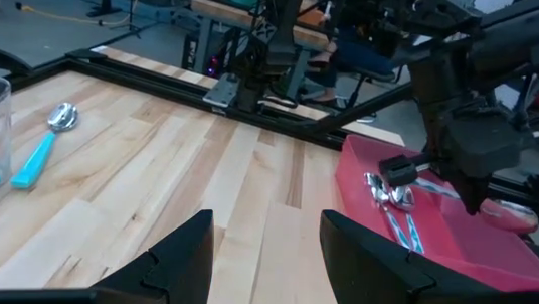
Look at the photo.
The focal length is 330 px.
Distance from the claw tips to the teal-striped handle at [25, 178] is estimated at thirty-five centimetres.
